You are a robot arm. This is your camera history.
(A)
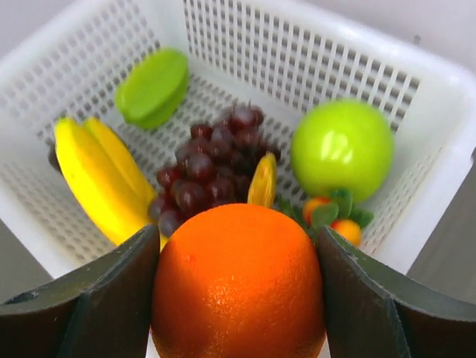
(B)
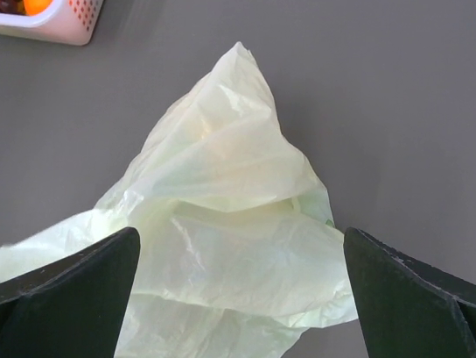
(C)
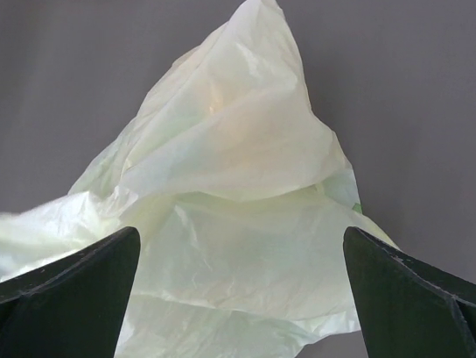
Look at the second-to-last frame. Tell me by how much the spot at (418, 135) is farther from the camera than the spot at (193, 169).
15cm

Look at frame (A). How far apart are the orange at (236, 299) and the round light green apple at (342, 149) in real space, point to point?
17cm

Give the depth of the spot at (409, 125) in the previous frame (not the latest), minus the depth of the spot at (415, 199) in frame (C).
7cm

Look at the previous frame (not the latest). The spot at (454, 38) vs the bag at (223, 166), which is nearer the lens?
the bag at (223, 166)

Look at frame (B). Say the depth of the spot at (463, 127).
38cm

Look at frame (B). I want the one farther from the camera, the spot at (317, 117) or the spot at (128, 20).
the spot at (128, 20)

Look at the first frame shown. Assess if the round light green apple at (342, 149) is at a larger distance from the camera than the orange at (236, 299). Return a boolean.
true

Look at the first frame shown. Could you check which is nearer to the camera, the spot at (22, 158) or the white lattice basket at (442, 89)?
the white lattice basket at (442, 89)

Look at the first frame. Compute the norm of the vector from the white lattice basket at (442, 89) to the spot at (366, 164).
7cm

